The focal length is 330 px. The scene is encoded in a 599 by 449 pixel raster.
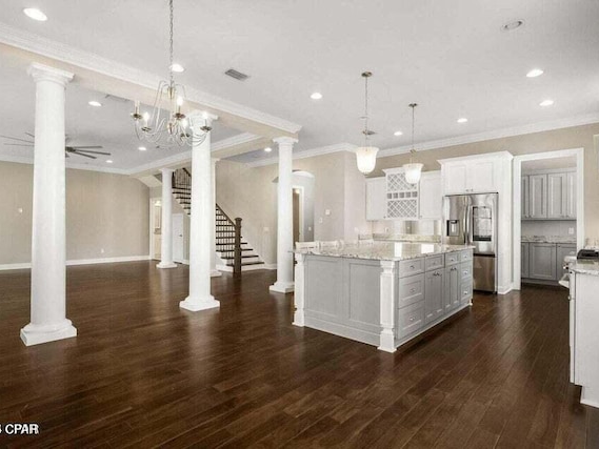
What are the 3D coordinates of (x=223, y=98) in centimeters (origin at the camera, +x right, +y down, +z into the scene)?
(-110, -183, 479)

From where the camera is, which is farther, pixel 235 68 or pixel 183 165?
pixel 183 165

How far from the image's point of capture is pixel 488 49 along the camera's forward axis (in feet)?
11.4

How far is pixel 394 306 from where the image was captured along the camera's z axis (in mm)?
3234

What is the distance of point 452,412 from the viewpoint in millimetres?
2169

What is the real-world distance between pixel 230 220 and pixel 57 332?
6.34m

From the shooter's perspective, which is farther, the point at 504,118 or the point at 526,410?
the point at 504,118

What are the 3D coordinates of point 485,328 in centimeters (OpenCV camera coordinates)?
(222, 124, 394)

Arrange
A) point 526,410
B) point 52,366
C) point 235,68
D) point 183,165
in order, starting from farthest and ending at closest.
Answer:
point 183,165 > point 235,68 > point 52,366 > point 526,410

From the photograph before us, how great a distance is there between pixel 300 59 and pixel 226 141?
370cm

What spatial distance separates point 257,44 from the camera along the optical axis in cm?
338

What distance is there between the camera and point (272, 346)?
3345 millimetres

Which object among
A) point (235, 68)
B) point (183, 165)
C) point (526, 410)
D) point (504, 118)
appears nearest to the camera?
point (526, 410)

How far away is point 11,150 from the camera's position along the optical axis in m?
8.45

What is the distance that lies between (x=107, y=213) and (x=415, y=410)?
11.3m

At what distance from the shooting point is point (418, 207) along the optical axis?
7.20 m

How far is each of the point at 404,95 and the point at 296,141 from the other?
2.27m

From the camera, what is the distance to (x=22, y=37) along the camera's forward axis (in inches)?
126

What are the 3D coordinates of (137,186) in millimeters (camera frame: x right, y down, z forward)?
(-5673, -1324, 11531)

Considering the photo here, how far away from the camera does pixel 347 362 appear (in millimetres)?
2971

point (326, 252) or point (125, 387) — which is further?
point (326, 252)

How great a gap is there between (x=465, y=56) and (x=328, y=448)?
3937 millimetres

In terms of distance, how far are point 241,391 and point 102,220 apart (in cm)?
1029
